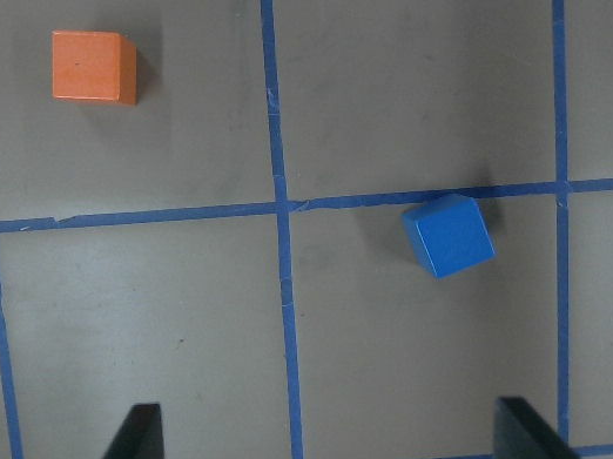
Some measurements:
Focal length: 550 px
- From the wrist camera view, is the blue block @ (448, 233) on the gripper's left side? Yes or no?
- No.
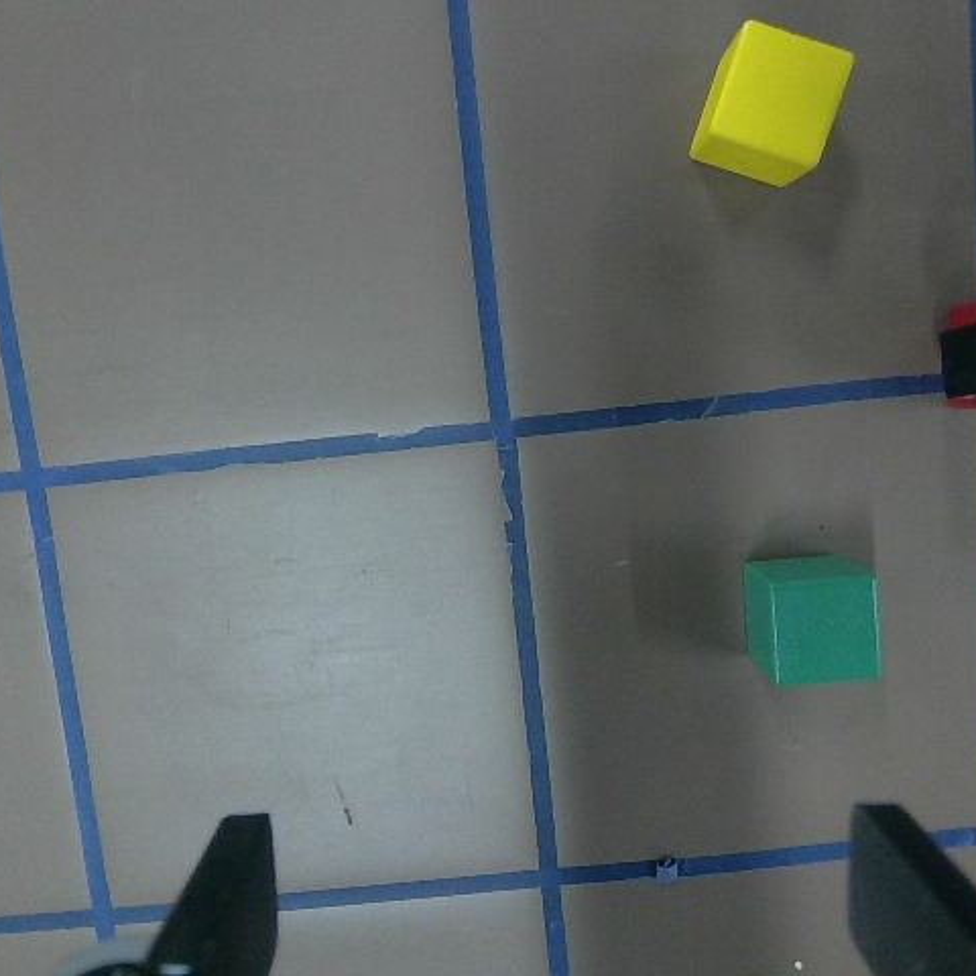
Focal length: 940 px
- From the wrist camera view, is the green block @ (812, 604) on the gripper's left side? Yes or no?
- No.
